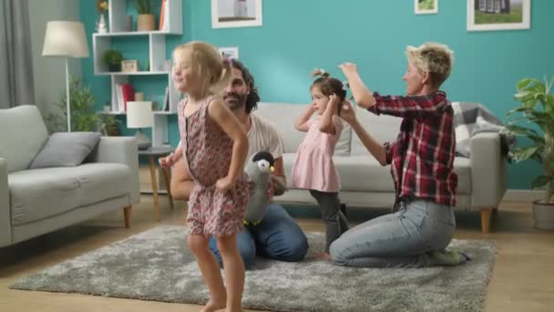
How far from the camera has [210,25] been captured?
591cm

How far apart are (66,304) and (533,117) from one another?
113 inches

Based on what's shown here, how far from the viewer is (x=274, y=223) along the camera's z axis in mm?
3391

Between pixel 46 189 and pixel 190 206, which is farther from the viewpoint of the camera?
pixel 46 189

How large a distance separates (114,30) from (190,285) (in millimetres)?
3624

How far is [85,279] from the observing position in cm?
312

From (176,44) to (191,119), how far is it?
12.8 ft

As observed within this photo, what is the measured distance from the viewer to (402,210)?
10.4 feet

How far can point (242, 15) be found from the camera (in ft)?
18.9

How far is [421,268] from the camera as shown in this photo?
319 cm

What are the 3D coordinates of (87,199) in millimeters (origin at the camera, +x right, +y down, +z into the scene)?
(-1056, 242, 3963)

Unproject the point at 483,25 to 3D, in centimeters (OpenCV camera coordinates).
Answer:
(150, -95, 514)

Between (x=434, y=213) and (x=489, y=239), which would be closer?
(x=434, y=213)

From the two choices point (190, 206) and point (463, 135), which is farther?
point (463, 135)

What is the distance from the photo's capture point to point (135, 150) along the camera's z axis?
452cm

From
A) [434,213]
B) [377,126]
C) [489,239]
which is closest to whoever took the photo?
[434,213]

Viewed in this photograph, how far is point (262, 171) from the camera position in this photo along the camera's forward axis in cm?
300

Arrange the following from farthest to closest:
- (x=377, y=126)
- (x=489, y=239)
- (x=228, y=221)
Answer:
(x=377, y=126)
(x=489, y=239)
(x=228, y=221)

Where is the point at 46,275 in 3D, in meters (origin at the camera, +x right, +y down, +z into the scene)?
(-1.03, 0.54, 3.19)

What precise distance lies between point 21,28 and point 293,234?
10.5ft

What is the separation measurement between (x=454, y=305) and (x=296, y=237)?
911 millimetres

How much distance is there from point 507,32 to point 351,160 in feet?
5.36

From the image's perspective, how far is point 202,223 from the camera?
2383mm
